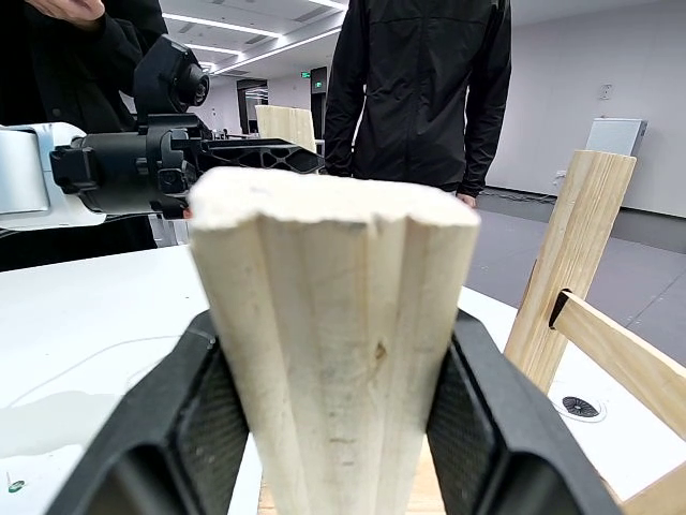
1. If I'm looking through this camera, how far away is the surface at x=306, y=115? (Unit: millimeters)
Approximately 207 mm
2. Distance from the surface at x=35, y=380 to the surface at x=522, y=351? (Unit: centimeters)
Approximately 44.0 cm
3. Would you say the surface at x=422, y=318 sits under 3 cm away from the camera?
No
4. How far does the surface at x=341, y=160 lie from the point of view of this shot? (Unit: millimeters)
Approximately 1051 mm
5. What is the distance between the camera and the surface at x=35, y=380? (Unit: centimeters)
Approximately 32.2 cm
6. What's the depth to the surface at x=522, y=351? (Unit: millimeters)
Approximately 211 mm
